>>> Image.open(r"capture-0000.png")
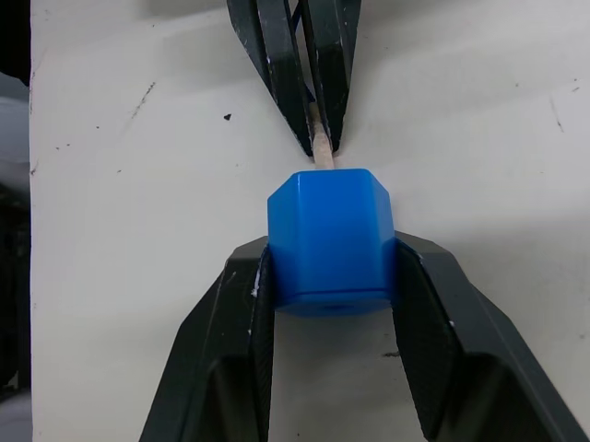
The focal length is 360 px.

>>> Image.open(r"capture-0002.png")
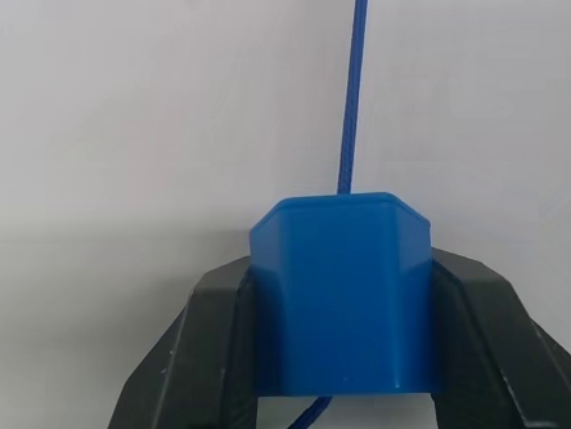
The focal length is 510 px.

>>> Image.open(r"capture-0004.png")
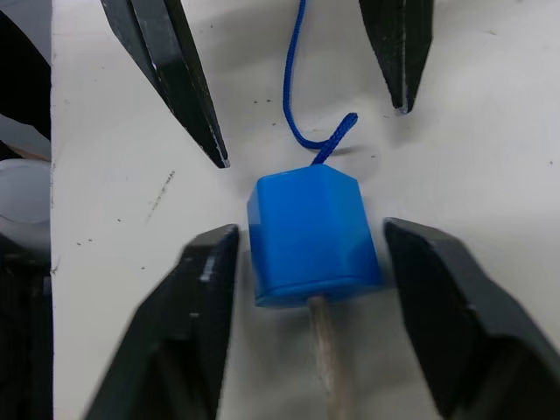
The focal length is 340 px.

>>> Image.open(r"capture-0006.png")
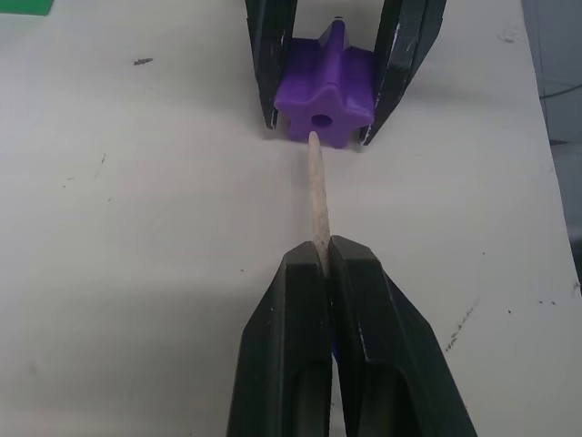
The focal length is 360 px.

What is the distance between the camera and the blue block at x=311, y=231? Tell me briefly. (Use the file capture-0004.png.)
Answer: Somewhere near 0.087 m.
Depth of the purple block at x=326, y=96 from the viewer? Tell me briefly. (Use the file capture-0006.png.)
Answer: Approximately 0.107 m.
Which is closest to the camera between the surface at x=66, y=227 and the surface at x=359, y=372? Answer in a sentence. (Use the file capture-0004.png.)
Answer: The surface at x=359, y=372 is closer to the camera.
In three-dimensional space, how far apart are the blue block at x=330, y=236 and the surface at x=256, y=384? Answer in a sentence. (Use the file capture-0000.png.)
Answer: My estimate is 0.032 m.
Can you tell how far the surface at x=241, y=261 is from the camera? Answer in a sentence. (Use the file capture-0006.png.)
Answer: It's 0.112 m away.
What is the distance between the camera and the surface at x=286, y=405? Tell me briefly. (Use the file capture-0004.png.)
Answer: Maybe 0.086 m.
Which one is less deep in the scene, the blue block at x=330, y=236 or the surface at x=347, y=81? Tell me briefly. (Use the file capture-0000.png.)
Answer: Closer: the blue block at x=330, y=236
